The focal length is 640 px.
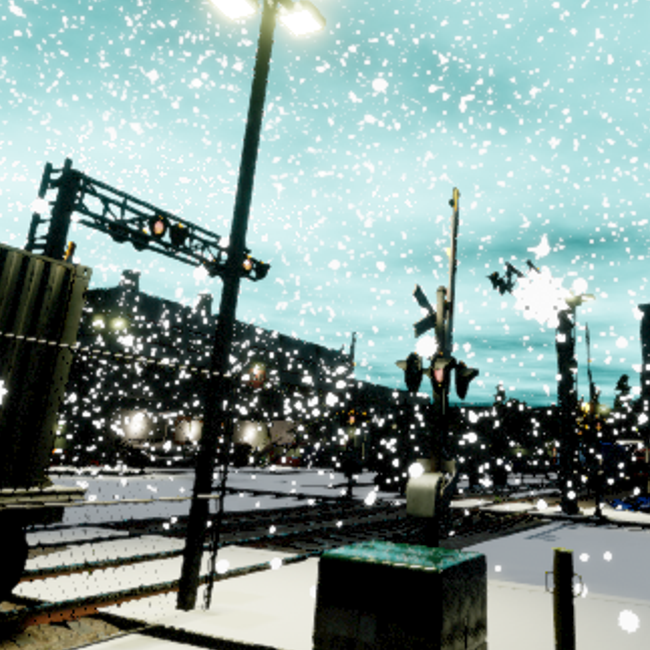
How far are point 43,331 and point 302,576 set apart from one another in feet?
20.1

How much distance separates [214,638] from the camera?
8.10 m

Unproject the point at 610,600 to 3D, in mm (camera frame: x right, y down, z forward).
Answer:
(4532, 4237, 10257)

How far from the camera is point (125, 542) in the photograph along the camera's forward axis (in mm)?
15079

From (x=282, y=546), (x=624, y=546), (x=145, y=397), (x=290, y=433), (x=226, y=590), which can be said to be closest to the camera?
(x=226, y=590)

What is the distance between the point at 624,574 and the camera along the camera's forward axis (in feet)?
47.1

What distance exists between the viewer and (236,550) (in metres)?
14.3

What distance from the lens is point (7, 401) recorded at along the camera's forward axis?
26.4 feet

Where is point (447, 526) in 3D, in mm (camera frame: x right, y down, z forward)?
(2195, 3357, 11448)

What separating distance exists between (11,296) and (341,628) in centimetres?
516

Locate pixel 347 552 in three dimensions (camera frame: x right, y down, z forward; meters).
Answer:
(0.30, 2.28, 7.10)

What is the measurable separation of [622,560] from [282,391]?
60055mm

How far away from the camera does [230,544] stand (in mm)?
14717

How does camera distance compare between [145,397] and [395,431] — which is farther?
[145,397]

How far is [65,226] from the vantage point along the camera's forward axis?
59.1 ft

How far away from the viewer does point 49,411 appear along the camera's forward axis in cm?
840

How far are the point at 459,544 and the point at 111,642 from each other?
38.6 feet

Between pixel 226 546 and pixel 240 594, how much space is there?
451cm

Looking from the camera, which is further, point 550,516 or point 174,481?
point 174,481

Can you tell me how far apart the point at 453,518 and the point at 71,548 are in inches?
568

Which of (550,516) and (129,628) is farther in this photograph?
(550,516)

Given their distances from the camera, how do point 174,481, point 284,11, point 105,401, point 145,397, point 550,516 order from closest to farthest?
1. point 284,11
2. point 550,516
3. point 174,481
4. point 105,401
5. point 145,397

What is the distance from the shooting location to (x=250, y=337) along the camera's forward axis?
7595 centimetres
